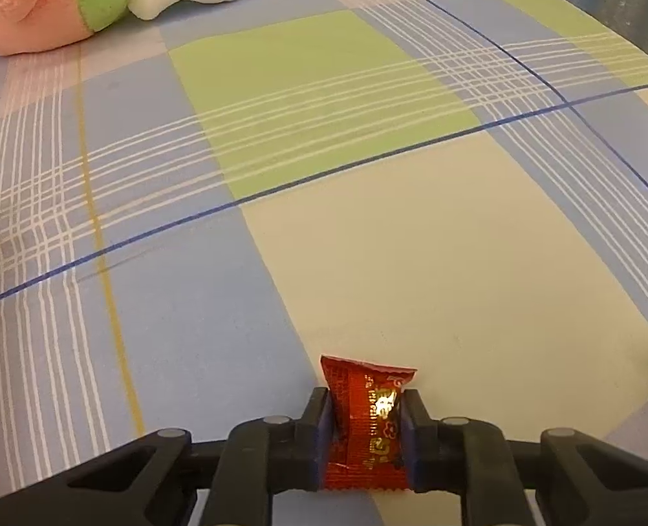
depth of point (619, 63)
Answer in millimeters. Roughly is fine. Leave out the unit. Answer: 322
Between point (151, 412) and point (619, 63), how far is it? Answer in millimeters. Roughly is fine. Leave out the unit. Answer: 412
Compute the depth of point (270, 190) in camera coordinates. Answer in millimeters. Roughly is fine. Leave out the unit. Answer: 238
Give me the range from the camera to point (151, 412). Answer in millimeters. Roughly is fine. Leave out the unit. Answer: 173
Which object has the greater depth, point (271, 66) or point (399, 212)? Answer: point (271, 66)
